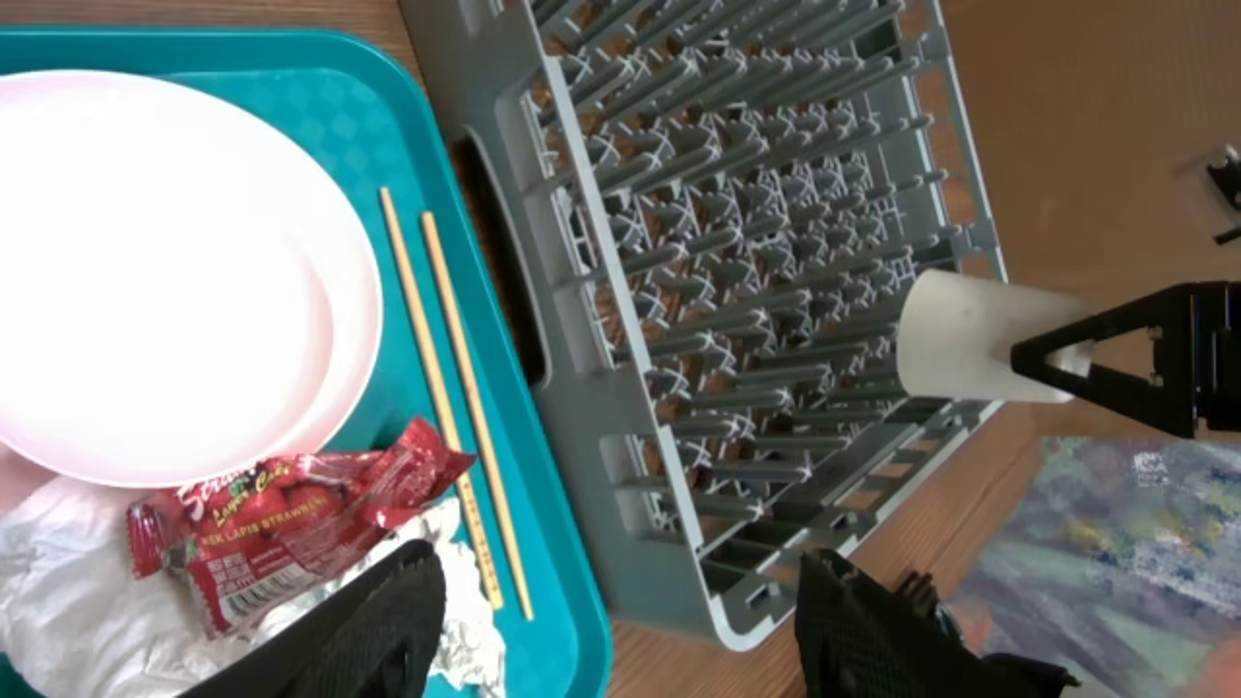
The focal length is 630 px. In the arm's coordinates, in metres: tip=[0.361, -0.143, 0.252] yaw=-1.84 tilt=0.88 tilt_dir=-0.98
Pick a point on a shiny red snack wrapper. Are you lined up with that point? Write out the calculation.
Shiny red snack wrapper: pixel (260, 532)
Spot straight below the gripper: (295, 495)
Offset right in the image ≈ -0.014 m
Offset up in the image ≈ -0.014 m
Image right, in the arm's axes = (cos(yaw), sin(yaw)) = (cos(-1.84), sin(-1.84)) = (-0.266, -0.964)
Image up, in the arm's axes = (-sin(yaw), cos(yaw)) = (0.964, -0.266)
Move = offset right × image right + offset up × image up = -0.014 × (-0.266, -0.964) + (-0.014) × (0.964, -0.266) = (-0.010, 0.017) m
New position = tip + move = (0.361, -0.143) + (-0.010, 0.017) = (0.351, -0.126) m
Length of the move = √((-0.010)² + 0.017²) = 0.01972 m
Lined up (within 0.02 m)? 0.01972 < 0.02, so yes
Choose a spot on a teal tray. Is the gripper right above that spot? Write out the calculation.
Teal tray: pixel (313, 80)
Spot straight below the gripper: (295, 495)
Offset right in the image ≈ -0.005 m, ignoring height (the point only appears right of the landing spot because of the viewpoint)
Offset up in the image ≈ 0.210 m
Image right, in the arm's axes = (cos(yaw), sin(yaw)) = (cos(-1.84), sin(-1.84)) = (-0.266, -0.964)
Image up, in the arm's axes = (-sin(yaw), cos(yaw)) = (0.964, -0.266)
Move = offset right × image right + offset up × image up = -0.005 × (-0.266, -0.964) + 0.210 × (0.964, -0.266) = (0.204, -0.051) m
New position = tip + move = (0.361, -0.143) + (0.204, -0.051) = (0.565, -0.194) m
Length of the move = √(0.204² + (-0.051)²) = 0.210 m
Lined up (within 0.02 m)? 0.210 ≥ 0.02, so no
